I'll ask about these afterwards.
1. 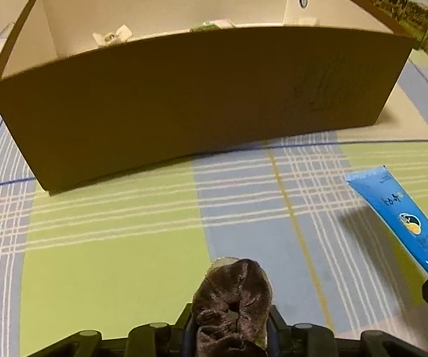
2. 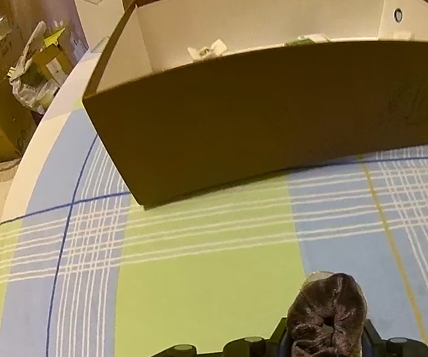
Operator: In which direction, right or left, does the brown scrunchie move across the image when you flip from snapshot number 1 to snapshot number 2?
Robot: right
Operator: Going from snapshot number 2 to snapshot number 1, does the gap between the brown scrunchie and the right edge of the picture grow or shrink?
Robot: grow
